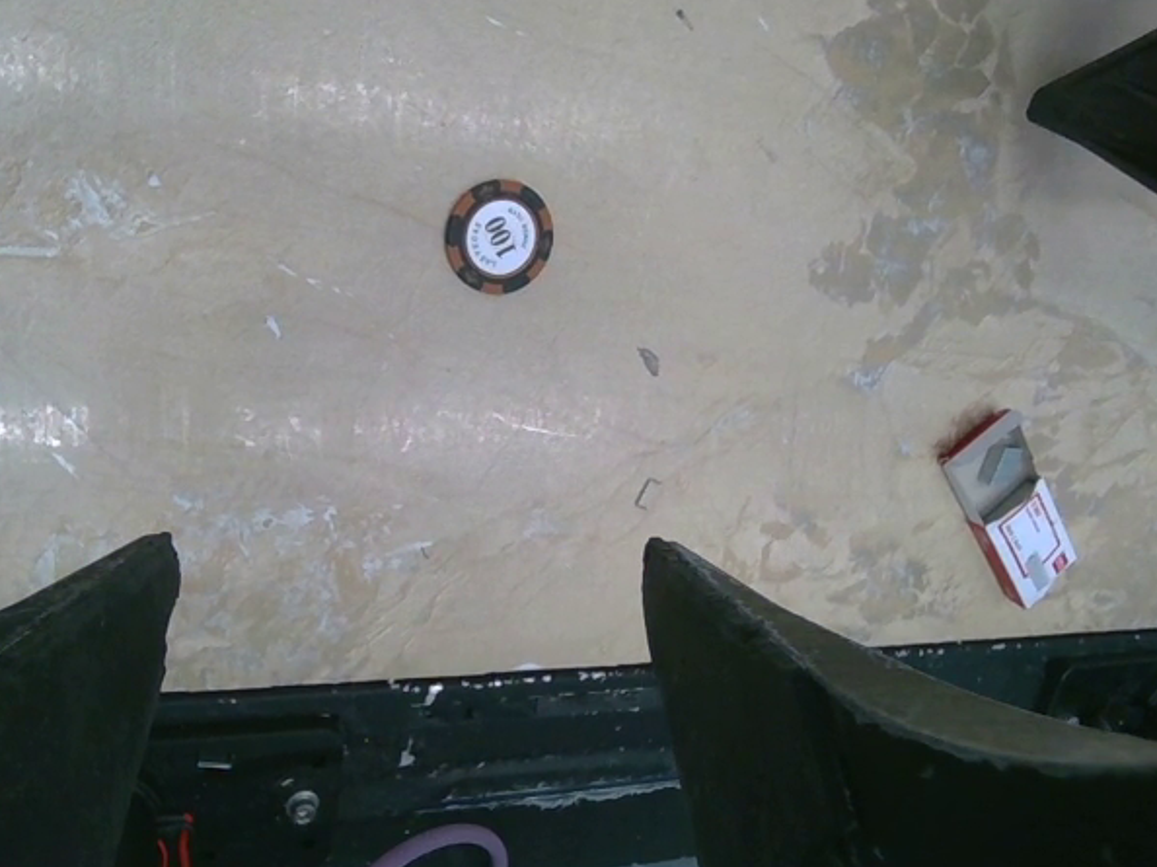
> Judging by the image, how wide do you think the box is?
4.5 centimeters.
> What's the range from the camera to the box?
41.3 centimeters.
